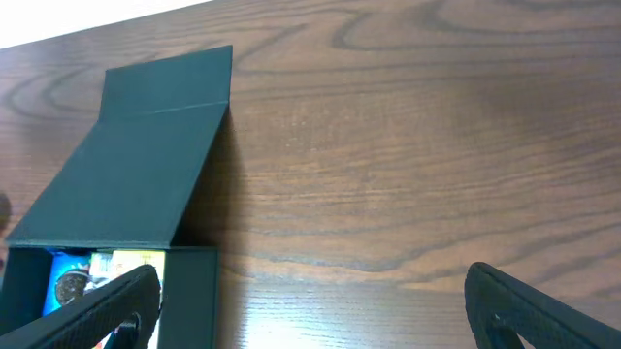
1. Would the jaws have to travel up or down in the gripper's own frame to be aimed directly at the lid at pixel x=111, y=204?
down
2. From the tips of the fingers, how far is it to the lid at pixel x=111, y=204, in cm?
29.5 centimeters
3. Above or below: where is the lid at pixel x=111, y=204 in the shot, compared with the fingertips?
above
